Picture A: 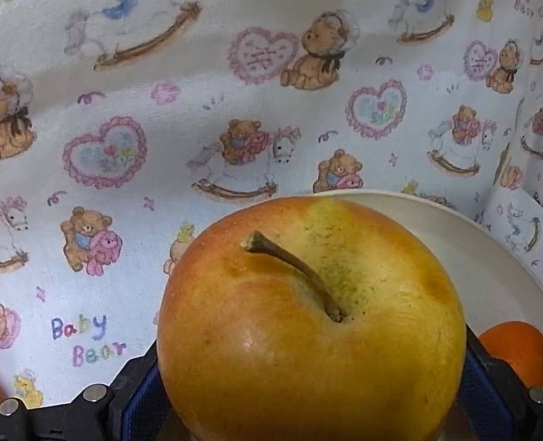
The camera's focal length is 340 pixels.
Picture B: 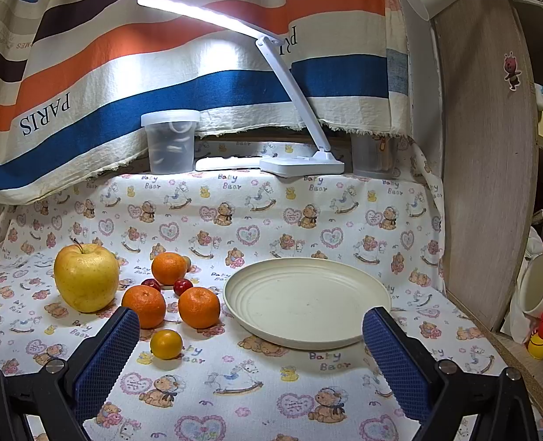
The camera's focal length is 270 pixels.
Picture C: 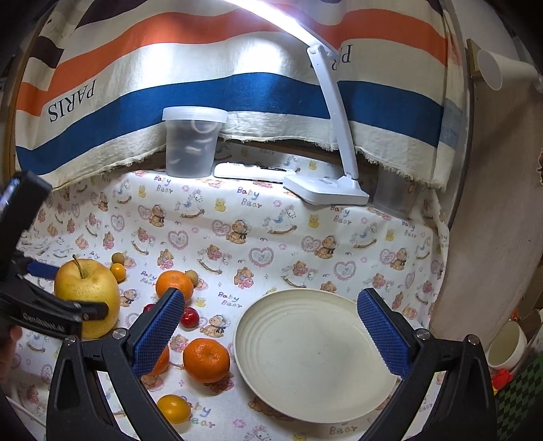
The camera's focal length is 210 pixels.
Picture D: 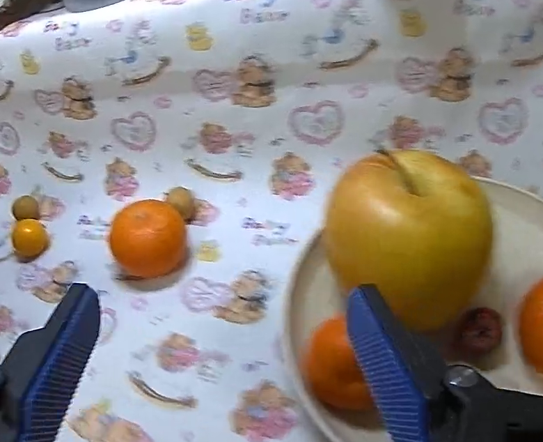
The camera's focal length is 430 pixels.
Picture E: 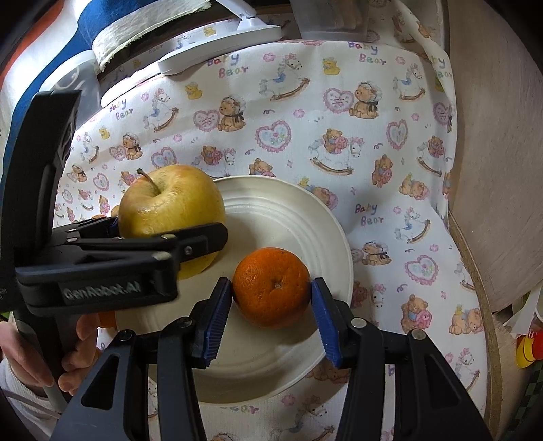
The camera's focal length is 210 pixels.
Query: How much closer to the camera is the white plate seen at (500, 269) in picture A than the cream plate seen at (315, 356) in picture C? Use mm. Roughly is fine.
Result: 52mm
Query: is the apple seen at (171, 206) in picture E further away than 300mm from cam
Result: no
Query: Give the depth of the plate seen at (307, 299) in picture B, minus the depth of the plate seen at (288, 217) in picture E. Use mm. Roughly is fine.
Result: 139mm
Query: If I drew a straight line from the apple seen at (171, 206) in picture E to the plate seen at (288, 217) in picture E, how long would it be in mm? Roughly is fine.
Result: roughly 96mm
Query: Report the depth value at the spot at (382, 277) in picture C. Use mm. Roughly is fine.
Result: roughly 291mm
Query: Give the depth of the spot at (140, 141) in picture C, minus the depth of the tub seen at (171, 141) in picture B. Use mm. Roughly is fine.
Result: -150mm
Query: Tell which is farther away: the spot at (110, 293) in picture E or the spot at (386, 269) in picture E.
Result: the spot at (386, 269) in picture E
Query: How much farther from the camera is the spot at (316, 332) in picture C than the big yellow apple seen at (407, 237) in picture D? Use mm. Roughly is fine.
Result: 60mm
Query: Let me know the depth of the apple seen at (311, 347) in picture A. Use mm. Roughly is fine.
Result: roughly 64mm
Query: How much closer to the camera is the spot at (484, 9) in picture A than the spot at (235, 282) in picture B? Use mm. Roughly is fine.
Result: 194mm
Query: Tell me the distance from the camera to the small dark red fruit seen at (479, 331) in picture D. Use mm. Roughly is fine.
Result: roughly 187mm
